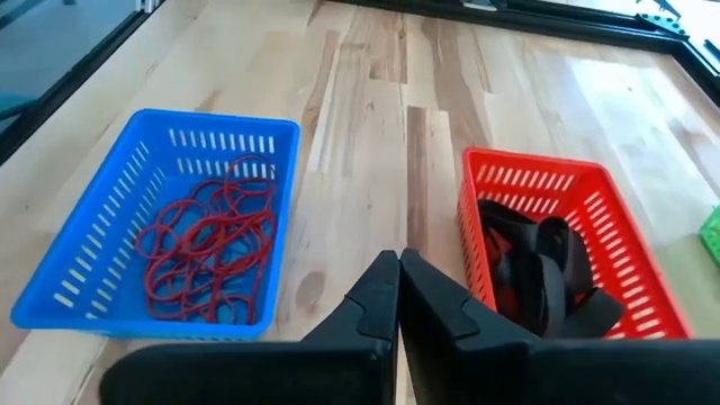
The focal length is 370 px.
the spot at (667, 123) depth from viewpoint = 16.9 in
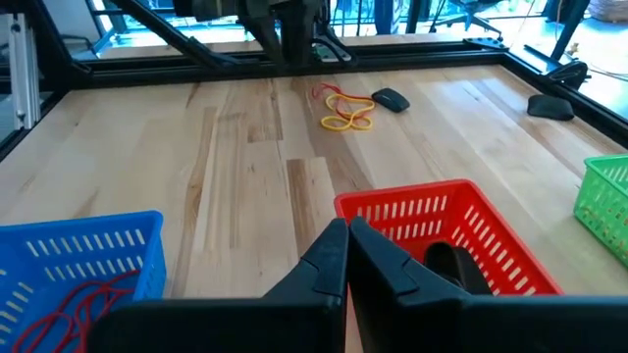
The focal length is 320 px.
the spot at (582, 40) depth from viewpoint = 120.3 in
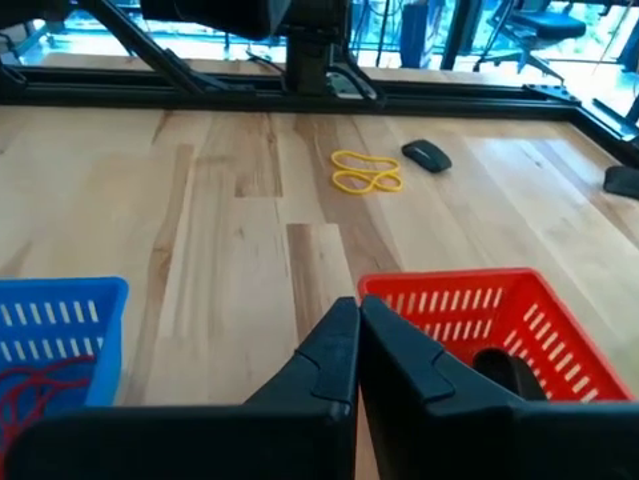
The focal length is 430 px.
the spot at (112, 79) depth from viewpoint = 20.6 in
